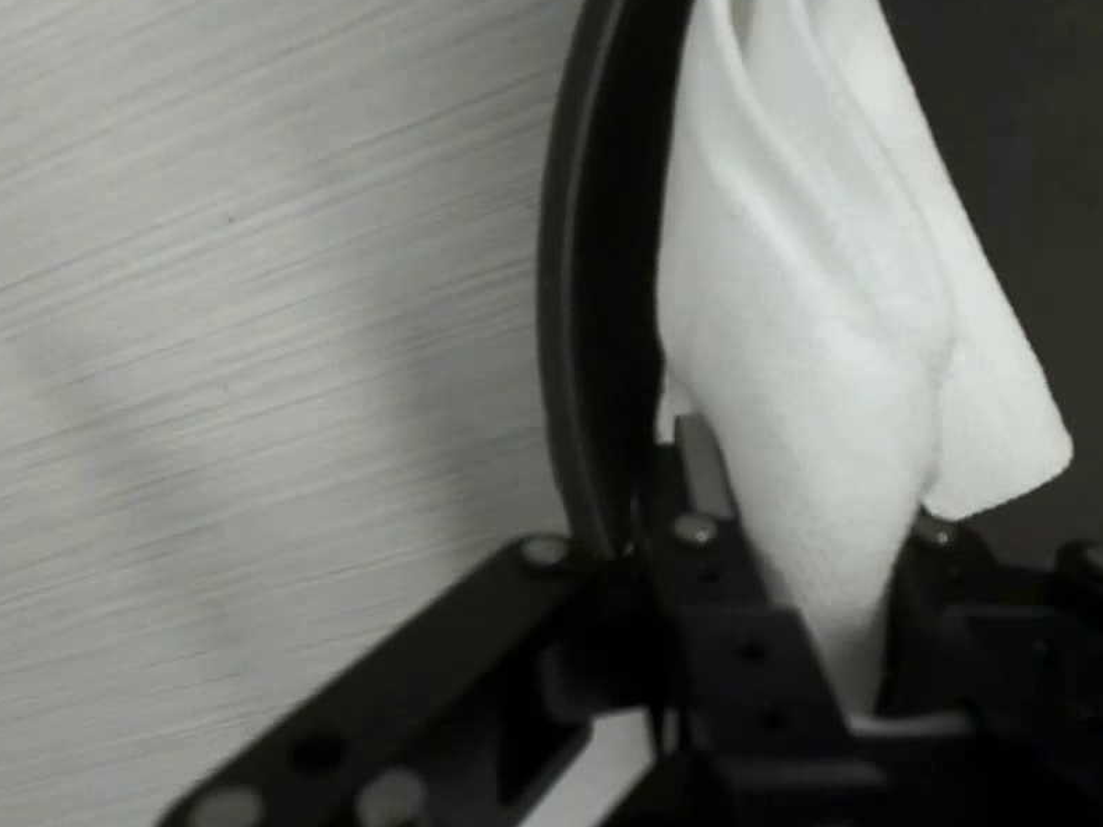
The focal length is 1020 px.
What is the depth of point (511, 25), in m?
0.212
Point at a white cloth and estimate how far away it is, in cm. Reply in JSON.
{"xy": [828, 275], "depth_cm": 13.3}
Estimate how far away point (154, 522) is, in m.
0.273
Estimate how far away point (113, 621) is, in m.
0.287
